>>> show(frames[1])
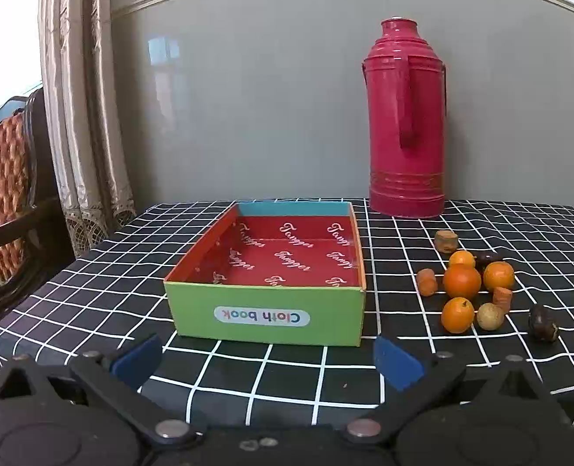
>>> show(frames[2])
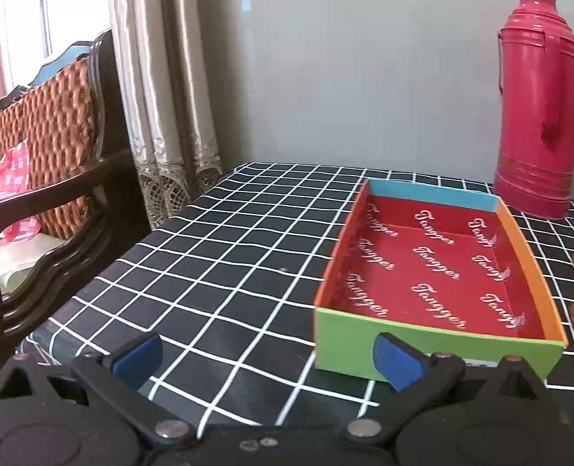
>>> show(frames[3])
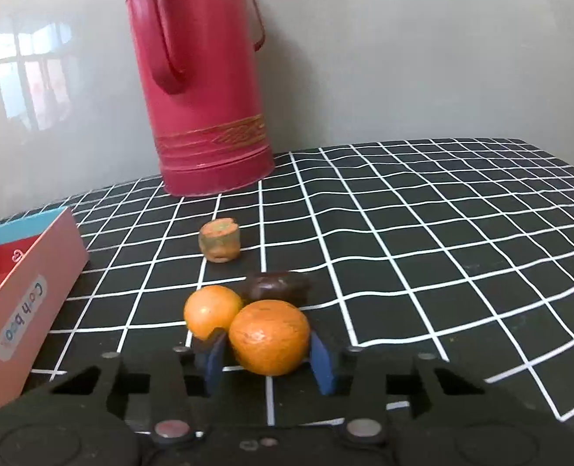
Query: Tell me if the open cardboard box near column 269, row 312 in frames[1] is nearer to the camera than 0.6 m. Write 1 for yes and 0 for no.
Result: 1
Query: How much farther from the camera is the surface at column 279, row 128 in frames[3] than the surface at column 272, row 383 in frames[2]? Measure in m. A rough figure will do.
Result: 0.28 m
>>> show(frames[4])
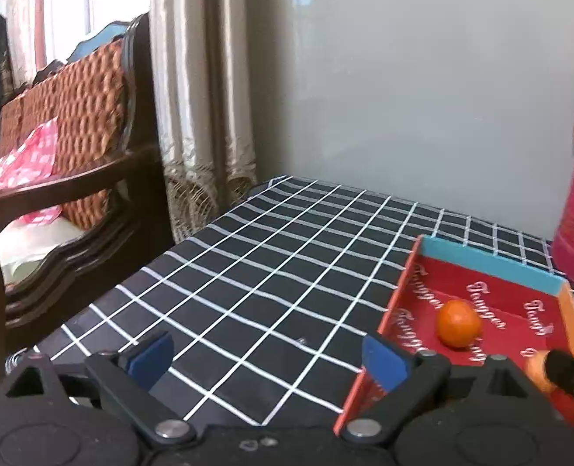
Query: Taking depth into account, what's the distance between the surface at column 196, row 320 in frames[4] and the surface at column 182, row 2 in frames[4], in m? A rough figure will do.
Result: about 0.51 m
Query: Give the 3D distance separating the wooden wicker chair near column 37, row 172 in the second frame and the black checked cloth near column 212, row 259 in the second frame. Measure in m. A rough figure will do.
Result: about 0.80 m
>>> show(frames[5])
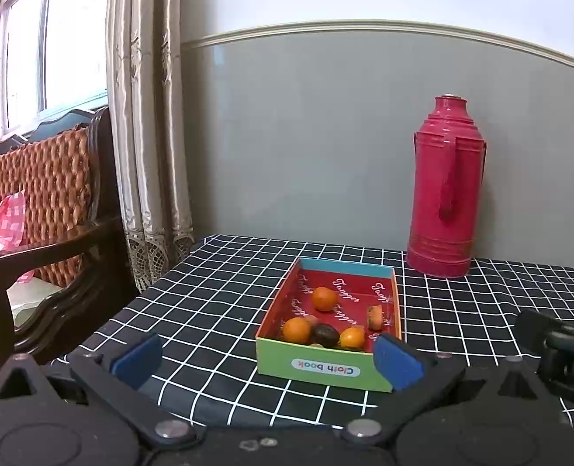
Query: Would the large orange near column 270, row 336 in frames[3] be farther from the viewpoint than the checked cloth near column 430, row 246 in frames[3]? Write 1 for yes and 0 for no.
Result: 0
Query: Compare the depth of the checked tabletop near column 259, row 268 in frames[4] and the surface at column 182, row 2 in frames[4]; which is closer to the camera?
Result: the checked tabletop near column 259, row 268 in frames[4]
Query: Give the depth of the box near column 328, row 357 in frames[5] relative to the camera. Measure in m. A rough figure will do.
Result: about 0.33 m
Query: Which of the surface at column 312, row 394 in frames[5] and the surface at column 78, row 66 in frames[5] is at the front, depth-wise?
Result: the surface at column 312, row 394 in frames[5]
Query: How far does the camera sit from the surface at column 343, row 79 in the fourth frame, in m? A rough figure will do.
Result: about 0.52 m
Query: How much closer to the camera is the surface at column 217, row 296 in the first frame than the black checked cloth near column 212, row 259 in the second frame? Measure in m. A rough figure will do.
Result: 0.10 m
